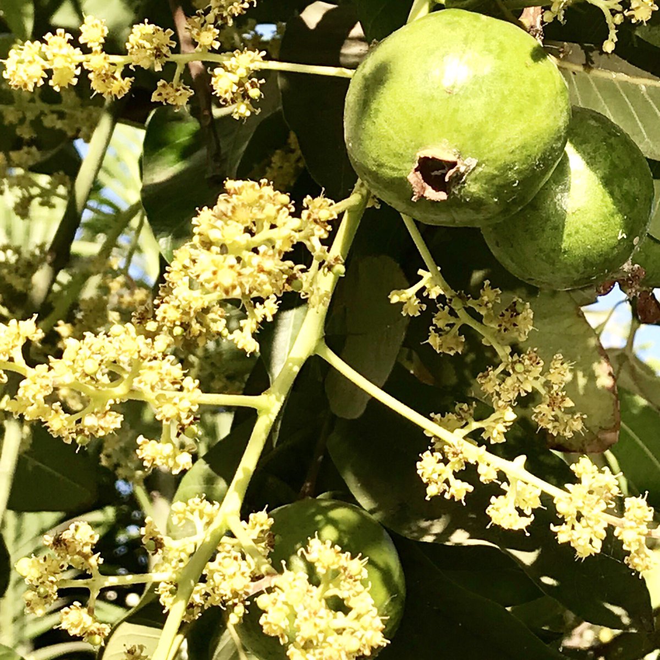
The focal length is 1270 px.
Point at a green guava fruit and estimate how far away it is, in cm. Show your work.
Position in the image: (456, 118)
Endpoints: (346, 138), (567, 98)
Apparent size = √((567 − 346)² + (138 − 98)²) = 225 px
Real size ≈ 5.5 cm
Depth = focal length × real size / apparent size = 1270 × 5.5 / 225 = 31.0 cm
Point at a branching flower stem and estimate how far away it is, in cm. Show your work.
Position in the image: (450, 435)
Endpoints: (315, 351), (656, 535)
Apparent size = √((656 − 315)² + (535 − 351)²) = 387 px
Real size ≈ 10.4 cm
Depth = focal length × real size / apparent size = 1270 × 10.4 / 387 = 34.1 cm
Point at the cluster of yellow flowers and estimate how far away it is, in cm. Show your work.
Position in the image: (526, 499)
Endpoints: (421, 457), (647, 534)
Apparent size = √((647 − 421)² + (534 − 457)²) = 239 px
Real size ≈ 6.2 cm
Depth = focal length × real size / apparent size = 1270 × 6.2 / 239 = 32.9 cm
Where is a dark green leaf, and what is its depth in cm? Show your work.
Position in the image: (468, 523)
Endpoints: (336, 428), (650, 623)
Apparent size = √((650 − 336)² + (623 − 428)²) = 370 px
Real size ≈ 11.5 cm
Depth = focal length × real size / apparent size = 1270 × 11.5 / 370 = 39.5 cm
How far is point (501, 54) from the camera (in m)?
0.31
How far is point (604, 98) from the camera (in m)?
0.37
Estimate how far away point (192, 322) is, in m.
0.33
